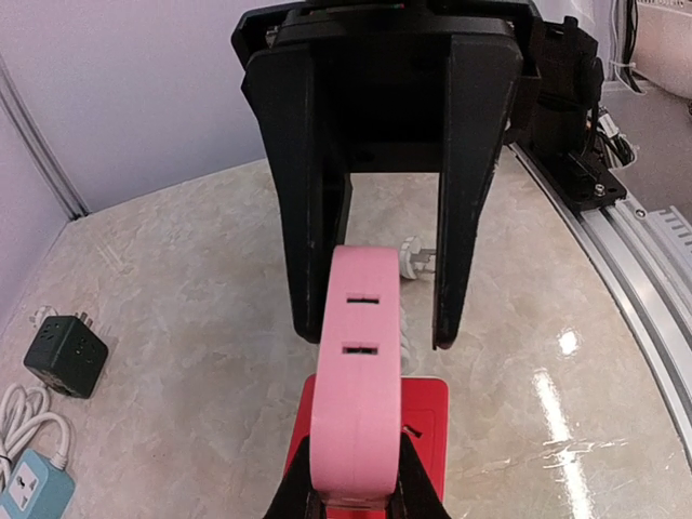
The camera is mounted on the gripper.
What distance separates the spot at <60, 266> from the camera? Give it in centimeters. Just the number.
46.1
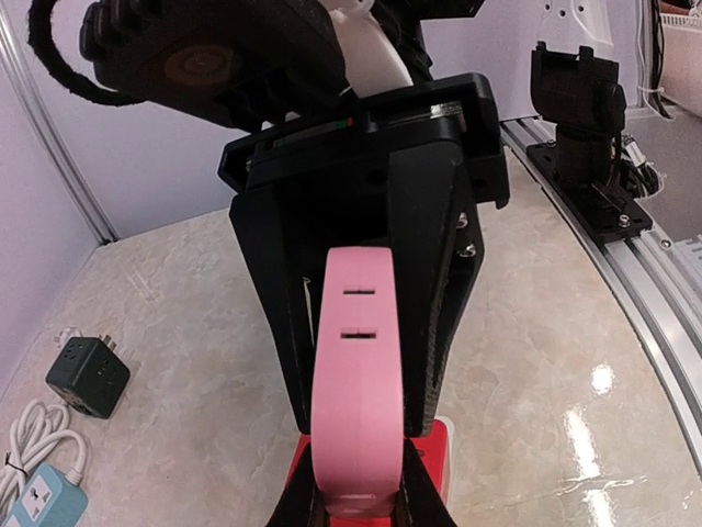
What distance separates the spot at <68, 450> from the camera? Give it in centimeters. Just the number.
27.0
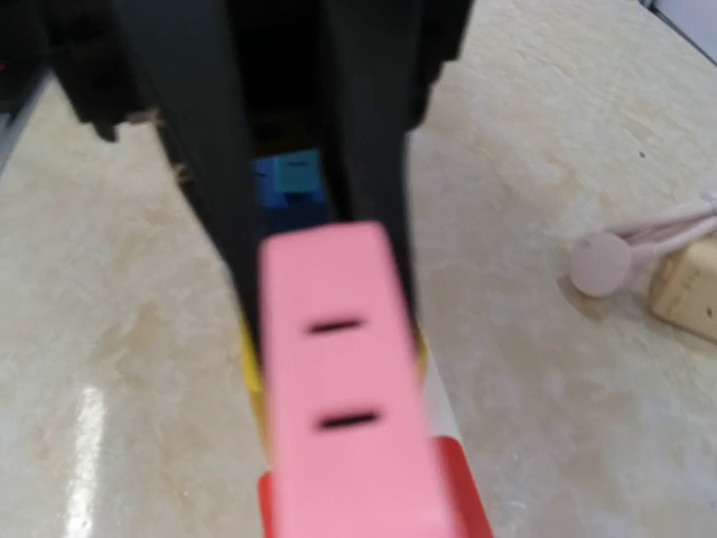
What distance separates the spot at <202, 189> from the camera? Give it in centimeters. Just the number.
9.0
